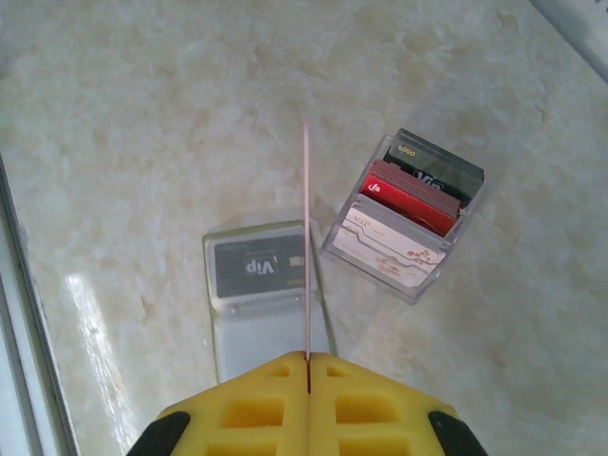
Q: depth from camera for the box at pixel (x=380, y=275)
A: Roughly 34.9 centimeters
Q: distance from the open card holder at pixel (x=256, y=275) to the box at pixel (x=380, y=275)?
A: Roughly 11.5 centimeters
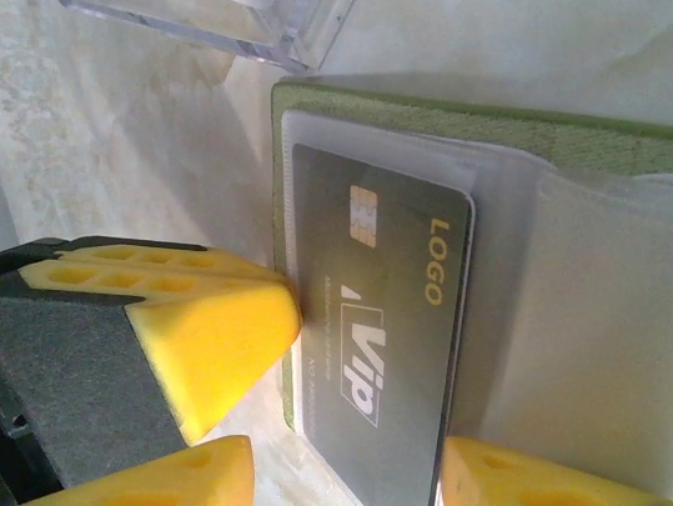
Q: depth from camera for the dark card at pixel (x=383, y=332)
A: Roughly 9.9 centimeters
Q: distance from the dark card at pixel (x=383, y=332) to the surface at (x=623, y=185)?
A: Roughly 5.2 centimeters
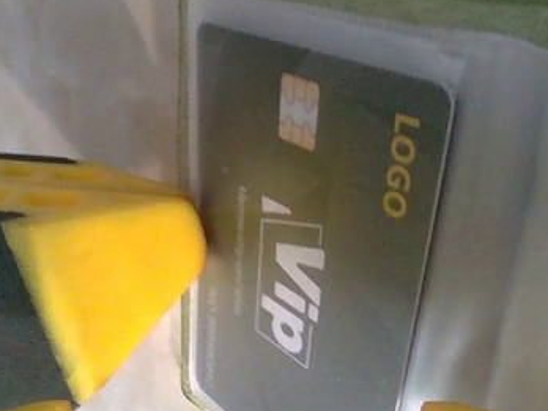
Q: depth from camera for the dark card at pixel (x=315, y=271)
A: Roughly 10.5 centimeters
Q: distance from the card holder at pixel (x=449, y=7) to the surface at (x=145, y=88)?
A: Roughly 7.8 centimeters
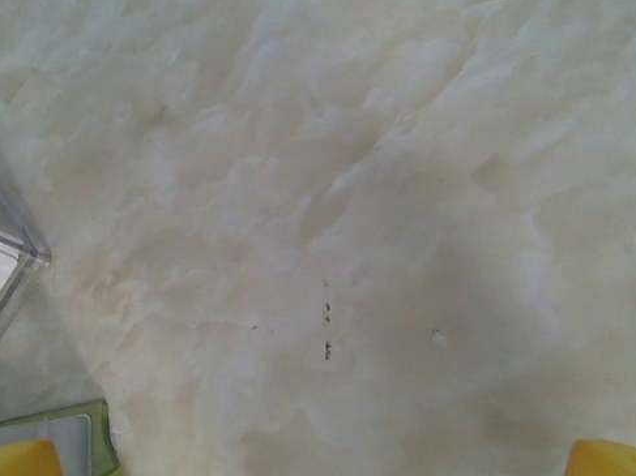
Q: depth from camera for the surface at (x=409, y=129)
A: Roughly 19.5 centimeters
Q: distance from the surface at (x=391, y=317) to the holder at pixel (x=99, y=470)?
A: Roughly 14.1 centimeters
